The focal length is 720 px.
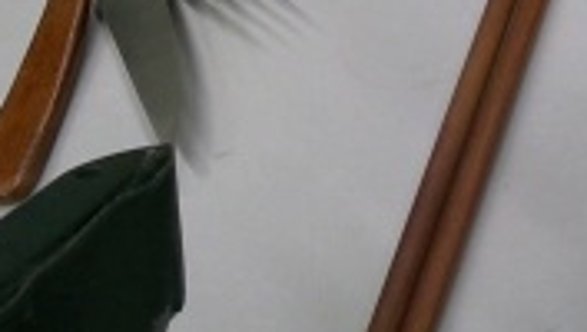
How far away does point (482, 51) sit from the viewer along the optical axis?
0.182 m

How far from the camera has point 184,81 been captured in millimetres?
209

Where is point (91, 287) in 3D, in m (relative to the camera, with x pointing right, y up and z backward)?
(-0.018, -0.011, -0.074)

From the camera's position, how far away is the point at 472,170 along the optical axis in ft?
0.537

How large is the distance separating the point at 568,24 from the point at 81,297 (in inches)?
6.12

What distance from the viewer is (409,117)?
182 millimetres

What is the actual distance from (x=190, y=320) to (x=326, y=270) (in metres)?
0.031

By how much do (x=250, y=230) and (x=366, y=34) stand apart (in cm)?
6.6

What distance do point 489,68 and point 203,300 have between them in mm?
89

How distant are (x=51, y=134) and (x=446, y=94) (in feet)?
0.343

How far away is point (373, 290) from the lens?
0.157 metres

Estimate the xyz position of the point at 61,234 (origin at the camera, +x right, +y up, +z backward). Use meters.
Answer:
(-0.020, -0.006, -0.071)

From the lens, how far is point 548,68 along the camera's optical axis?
7.05 inches

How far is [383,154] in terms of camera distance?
0.583 feet

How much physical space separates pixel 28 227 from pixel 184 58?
14.8 cm

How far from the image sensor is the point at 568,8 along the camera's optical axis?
189 mm

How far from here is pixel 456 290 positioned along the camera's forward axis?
0.498 ft

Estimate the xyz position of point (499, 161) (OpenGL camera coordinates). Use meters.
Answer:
(0.049, 0.001, -0.167)
